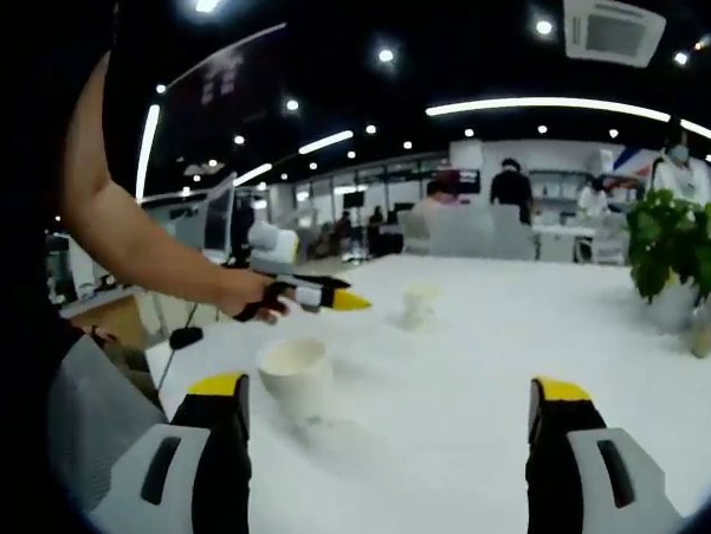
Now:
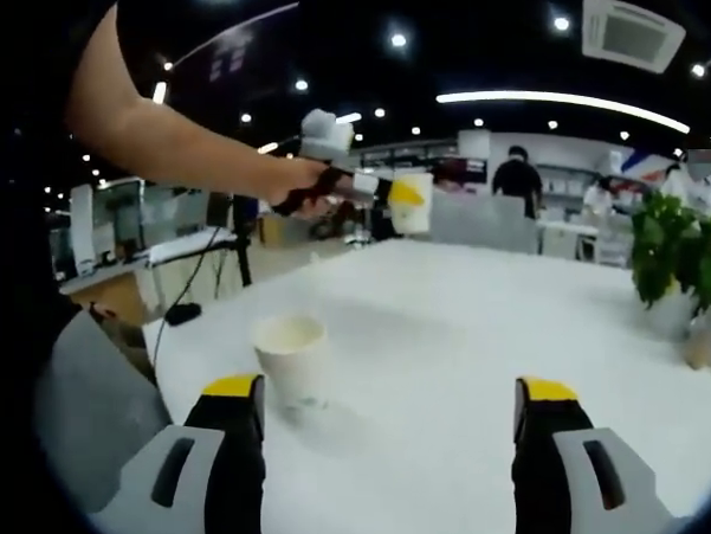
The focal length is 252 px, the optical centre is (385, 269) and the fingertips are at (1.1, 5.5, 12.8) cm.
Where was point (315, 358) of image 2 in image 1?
[319, 377]
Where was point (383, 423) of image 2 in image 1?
[390, 437]
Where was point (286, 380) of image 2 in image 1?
[292, 401]
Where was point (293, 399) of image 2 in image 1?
[300, 418]
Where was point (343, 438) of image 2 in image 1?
[350, 453]
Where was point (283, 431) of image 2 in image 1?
[291, 448]
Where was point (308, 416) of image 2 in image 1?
[314, 433]
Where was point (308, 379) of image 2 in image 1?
[313, 399]
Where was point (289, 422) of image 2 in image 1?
[296, 439]
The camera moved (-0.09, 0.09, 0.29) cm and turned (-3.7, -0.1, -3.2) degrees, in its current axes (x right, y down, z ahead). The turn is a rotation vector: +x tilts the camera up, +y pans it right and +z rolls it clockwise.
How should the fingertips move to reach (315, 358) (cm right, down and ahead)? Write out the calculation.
In image 1: (319, 377)
Lens distortion: small
With the camera's turn undone = (319, 377) rotated by (3.7, 0.1, 3.2) degrees = (316, 354)
Shift in y = 354 - 358 = -4 px, too small to triangulate
Estimated depth ~ 20.4 cm
Right of the camera ~ -6.2 cm
Down from the camera ~ 7.7 cm
Offset = (right, down, depth) - fingertips = (-6.2, 7.7, 20.4) - (1.1, 5.5, 12.8) = (-7.3, 2.2, 7.6) cm
Would the fingertips close on that exact spot? no
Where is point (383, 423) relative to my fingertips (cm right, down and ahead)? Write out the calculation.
In image 1: (390, 437)
Lens distortion: too large to triangulate
Estimated depth ~ 23.7 cm
Right of the camera ~ -0.2 cm
Down from the camera ~ 16.7 cm
Offset = (right, down, depth) - fingertips = (-0.2, 16.7, 23.7) - (1.1, 5.5, 12.8) = (-1.3, 11.2, 10.9) cm
Would the fingertips close on that exact spot? no
